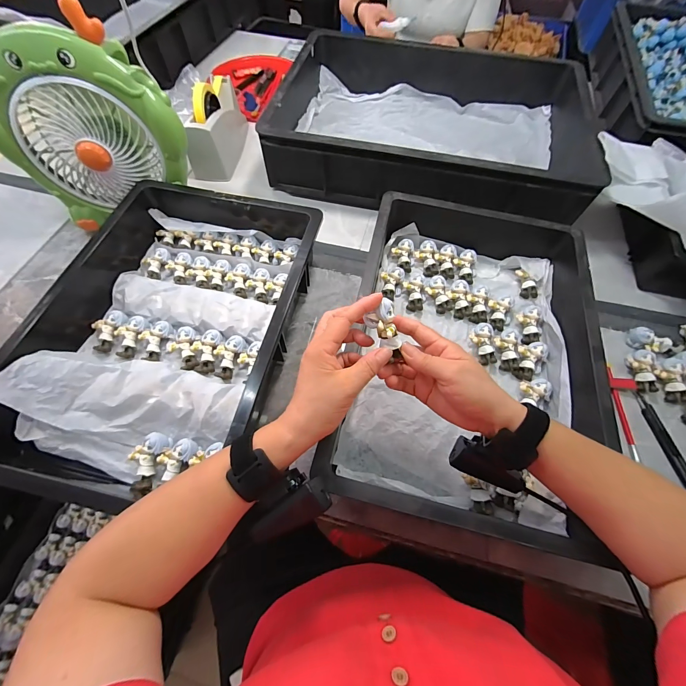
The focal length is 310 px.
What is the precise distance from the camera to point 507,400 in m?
0.283

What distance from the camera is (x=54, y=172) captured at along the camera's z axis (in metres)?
0.479

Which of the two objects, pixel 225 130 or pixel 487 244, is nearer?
pixel 487 244

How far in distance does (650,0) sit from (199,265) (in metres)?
1.973

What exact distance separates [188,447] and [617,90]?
1.089 m

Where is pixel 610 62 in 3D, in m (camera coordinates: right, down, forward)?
(0.642, -0.672, 0.742)

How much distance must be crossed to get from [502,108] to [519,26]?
1497 millimetres

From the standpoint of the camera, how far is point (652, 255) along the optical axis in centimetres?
50.6

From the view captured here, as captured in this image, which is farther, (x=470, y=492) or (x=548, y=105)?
(x=548, y=105)

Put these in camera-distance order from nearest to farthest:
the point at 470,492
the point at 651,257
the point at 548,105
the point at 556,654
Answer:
the point at 470,492 → the point at 651,257 → the point at 556,654 → the point at 548,105

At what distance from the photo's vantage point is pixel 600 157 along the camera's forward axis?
19.92 inches

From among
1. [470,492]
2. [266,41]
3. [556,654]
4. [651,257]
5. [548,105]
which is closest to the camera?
[470,492]

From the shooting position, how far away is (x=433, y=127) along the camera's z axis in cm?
72.9

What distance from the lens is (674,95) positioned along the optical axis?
2.205 feet

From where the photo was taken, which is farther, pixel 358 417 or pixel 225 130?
pixel 225 130

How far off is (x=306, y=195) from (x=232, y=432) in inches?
19.23

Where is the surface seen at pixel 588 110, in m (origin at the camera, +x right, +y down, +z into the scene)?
(0.447, -0.423, 0.562)

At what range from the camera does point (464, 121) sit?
2.430ft

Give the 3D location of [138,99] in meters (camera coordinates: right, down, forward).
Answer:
(-0.276, -0.328, 0.417)

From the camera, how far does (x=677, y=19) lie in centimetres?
72.6

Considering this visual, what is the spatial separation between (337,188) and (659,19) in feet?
2.959

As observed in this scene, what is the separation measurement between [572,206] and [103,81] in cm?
71.8

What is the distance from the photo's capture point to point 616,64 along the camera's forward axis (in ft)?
2.361
